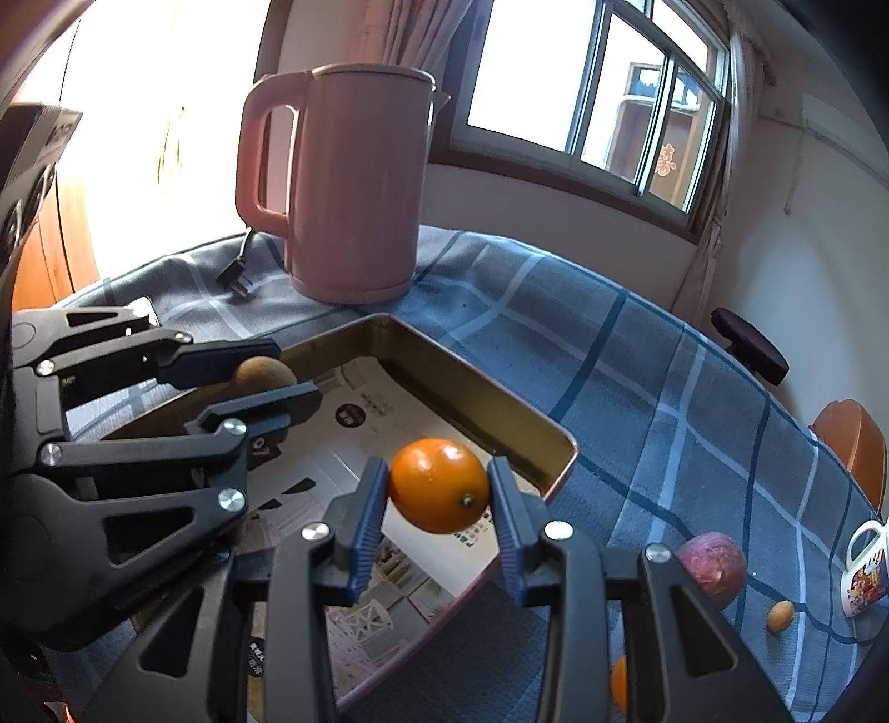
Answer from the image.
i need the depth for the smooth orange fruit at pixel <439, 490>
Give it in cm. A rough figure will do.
Around 10 centimeters
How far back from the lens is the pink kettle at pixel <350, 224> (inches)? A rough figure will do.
Around 11 inches
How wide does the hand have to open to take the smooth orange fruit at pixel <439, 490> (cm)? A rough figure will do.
Around 3 centimeters
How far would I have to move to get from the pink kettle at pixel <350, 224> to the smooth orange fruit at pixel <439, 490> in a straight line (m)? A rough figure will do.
Around 0.25 meters
